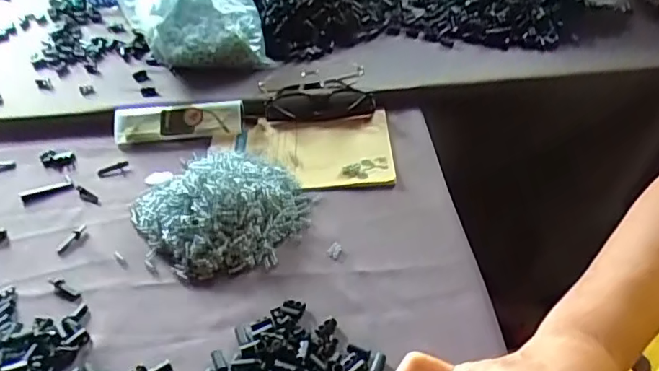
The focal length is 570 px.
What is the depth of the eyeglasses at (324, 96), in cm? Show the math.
Edge pixels: (265, 104), (372, 93)
Physical size ≈ 13.1 cm
Apparent size = √((372 - 265)² + (104 - 93)²) = 108 px
Distance = focal length · physical size / apparent size = 570 · 13.1 / 108 = 69.1 cm
